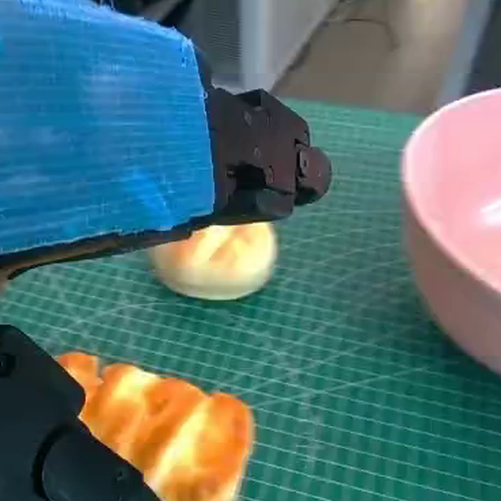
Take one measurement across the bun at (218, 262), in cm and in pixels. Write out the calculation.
True size ≈ 7.9 cm
Edge pixels: (150, 267), (276, 259)
Size in the image = √((276 − 150)² + (267 − 259)²) = 126 px
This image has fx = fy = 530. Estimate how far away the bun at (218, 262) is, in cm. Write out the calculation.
Depth = focal length × true size / size in the image = 530 × 7.9 / 126 = 33.2 cm
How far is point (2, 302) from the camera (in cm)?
33.9
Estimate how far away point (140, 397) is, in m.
0.254
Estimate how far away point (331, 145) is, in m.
0.439
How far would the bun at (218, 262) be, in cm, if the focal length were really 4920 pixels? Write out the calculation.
Depth = focal length × true size / size in the image = 4920 × 7.9 / 126 = 308.5 cm
